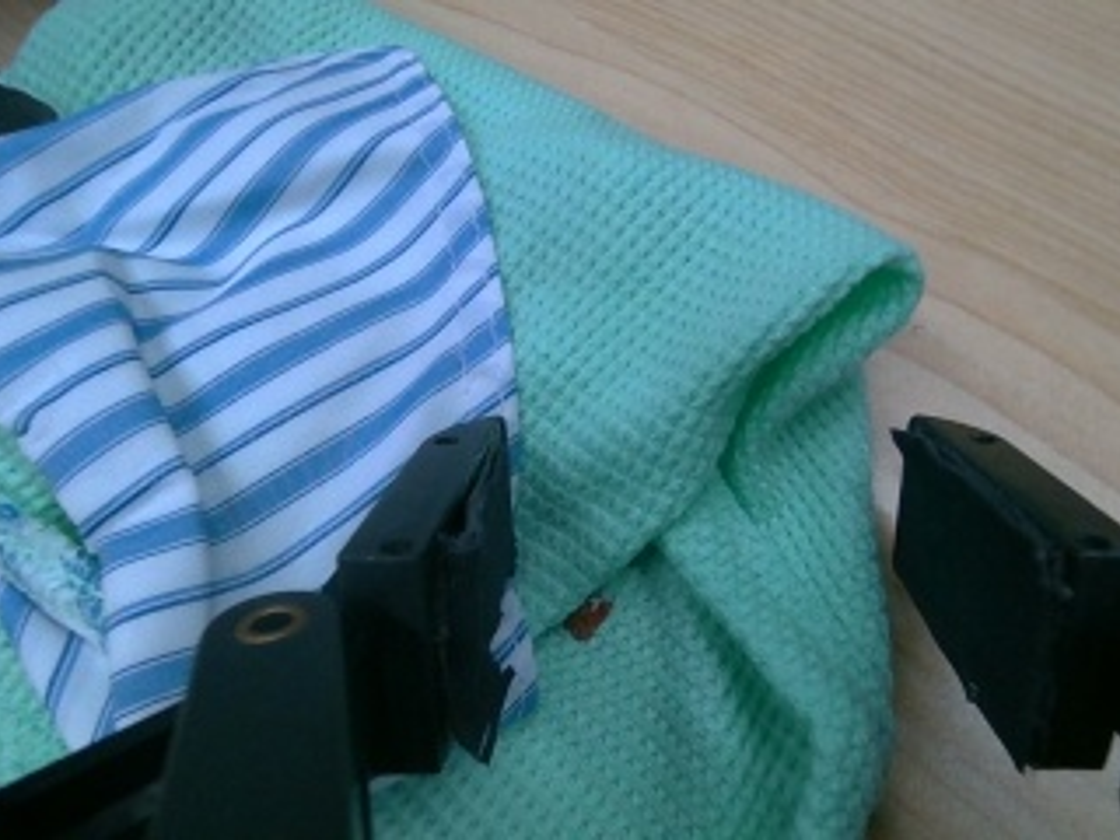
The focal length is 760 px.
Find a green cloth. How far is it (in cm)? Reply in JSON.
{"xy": [708, 295], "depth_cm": 9.1}
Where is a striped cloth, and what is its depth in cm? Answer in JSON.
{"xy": [201, 285], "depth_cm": 11.1}
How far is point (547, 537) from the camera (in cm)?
8.8
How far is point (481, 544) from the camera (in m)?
0.074
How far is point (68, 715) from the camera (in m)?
0.085
